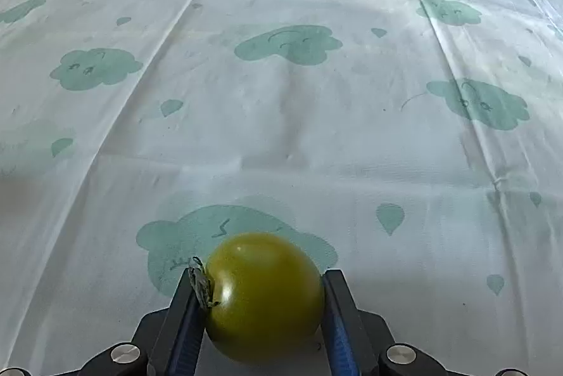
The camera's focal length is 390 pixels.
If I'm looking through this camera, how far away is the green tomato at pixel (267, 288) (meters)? 0.096
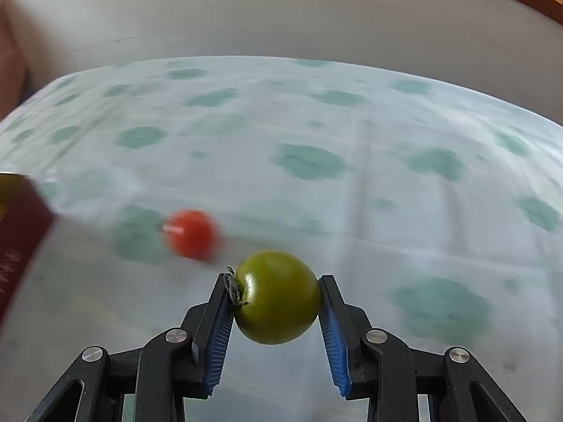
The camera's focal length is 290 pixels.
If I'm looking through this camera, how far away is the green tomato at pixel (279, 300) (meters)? 0.095
